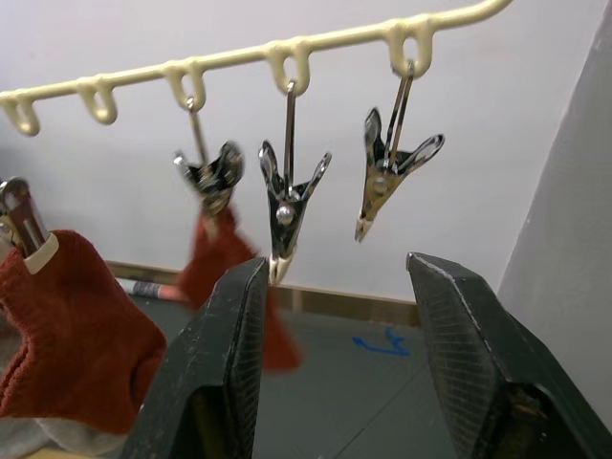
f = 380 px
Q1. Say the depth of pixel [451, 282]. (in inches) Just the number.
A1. 3.1

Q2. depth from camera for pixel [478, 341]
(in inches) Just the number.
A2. 2.6

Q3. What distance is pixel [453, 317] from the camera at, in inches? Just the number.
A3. 3.0

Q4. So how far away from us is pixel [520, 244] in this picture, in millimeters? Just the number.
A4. 853

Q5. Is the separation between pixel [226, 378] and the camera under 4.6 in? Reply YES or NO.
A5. YES

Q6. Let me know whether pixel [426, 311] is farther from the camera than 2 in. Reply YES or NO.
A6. YES

